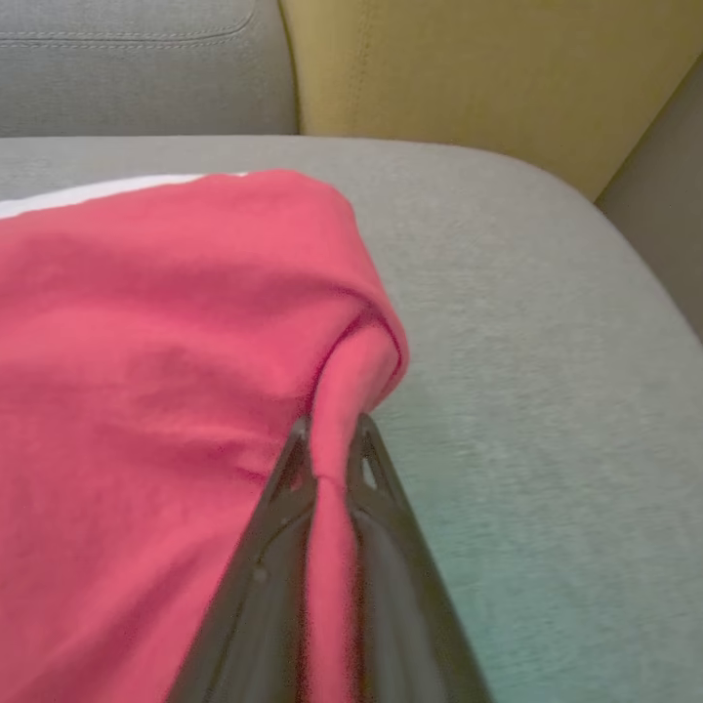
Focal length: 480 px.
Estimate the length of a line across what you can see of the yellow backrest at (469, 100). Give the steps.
Actual span: about 30.4 cm
Edge pixels: (299, 100), (668, 100)
Apparent span = 668 - 299 = 369 px
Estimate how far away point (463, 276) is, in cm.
21.2
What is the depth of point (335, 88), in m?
0.380
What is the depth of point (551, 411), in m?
0.180
